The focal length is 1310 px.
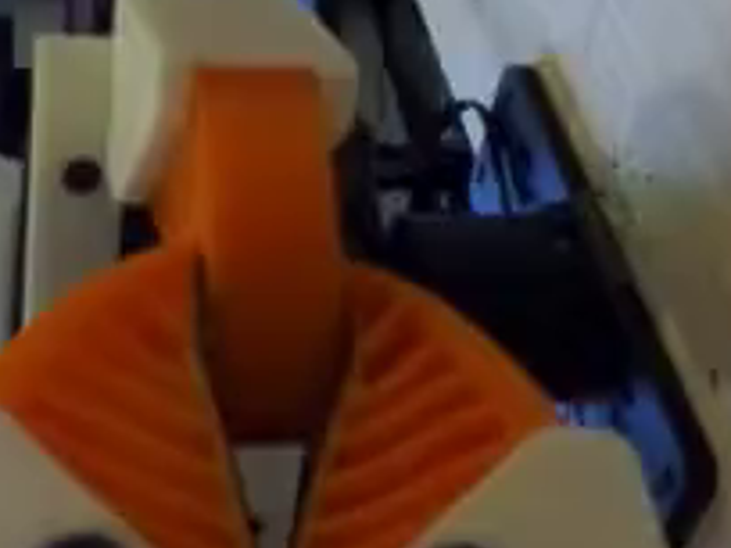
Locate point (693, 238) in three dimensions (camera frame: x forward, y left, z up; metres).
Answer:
(0.395, -0.096, 0.011)

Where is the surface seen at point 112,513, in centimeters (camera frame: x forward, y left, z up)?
(15.3, 3.0, -2.8)

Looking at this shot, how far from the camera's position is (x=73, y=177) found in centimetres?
26.6

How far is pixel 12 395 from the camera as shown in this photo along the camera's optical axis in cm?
16.6

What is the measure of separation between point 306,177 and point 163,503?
0.054 meters

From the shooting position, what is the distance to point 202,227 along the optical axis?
0.187 meters

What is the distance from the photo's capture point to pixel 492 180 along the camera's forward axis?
0.525 m

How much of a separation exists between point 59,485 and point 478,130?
41.3 cm

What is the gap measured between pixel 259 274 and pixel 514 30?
1.217 ft

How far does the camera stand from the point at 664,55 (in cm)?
41.1

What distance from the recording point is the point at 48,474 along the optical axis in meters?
0.157

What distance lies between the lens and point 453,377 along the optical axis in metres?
0.176

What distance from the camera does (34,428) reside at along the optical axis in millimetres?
162

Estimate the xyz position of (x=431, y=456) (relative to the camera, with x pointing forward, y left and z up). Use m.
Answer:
(0.167, -0.008, -0.023)

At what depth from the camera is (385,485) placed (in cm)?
16.4

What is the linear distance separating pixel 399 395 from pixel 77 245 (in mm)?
111
